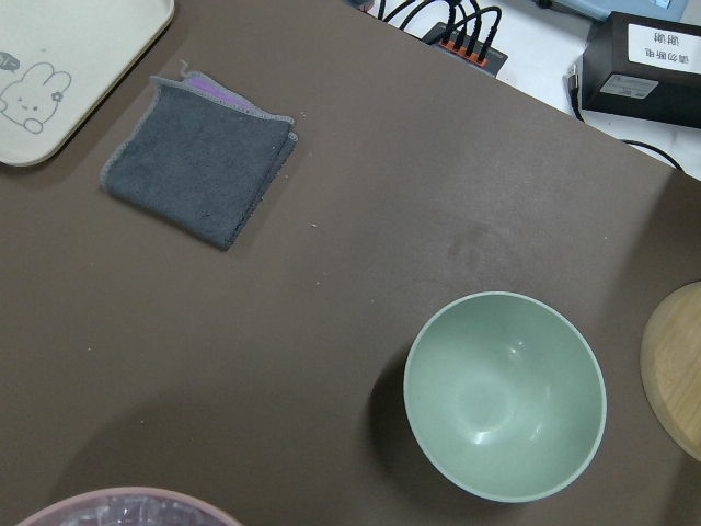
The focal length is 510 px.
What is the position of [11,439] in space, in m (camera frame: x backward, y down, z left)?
(-0.363, 0.128, 0.245)

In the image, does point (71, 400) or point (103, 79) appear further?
point (103, 79)

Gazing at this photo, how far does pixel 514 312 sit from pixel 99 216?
0.336 m

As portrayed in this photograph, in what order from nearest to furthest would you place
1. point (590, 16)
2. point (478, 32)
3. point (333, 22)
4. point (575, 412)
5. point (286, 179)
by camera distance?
1. point (575, 412)
2. point (286, 179)
3. point (333, 22)
4. point (478, 32)
5. point (590, 16)

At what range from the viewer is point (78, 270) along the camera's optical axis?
15.83 inches

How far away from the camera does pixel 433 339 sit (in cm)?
35.7

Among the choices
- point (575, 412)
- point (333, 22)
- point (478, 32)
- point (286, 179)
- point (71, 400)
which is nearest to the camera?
point (575, 412)

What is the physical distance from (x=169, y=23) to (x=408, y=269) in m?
0.320

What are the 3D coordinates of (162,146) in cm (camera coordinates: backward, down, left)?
(-42.7, -9.7, 16.0)

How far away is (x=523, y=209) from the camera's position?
0.435m

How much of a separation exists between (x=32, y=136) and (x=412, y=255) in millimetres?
340

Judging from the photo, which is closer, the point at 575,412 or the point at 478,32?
the point at 575,412

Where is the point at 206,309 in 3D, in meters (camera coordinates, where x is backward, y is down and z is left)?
(-0.397, 0.038, 0.114)

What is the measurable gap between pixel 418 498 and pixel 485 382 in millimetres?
96

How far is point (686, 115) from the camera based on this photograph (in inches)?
22.38

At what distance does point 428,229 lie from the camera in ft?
1.397

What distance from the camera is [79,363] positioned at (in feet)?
1.249

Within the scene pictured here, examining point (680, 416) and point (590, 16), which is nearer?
point (680, 416)

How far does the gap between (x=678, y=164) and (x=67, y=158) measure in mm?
621

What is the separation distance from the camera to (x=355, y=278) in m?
0.410

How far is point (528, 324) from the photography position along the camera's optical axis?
1.195 ft

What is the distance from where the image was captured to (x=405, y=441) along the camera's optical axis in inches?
14.72

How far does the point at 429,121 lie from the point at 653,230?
0.705 feet
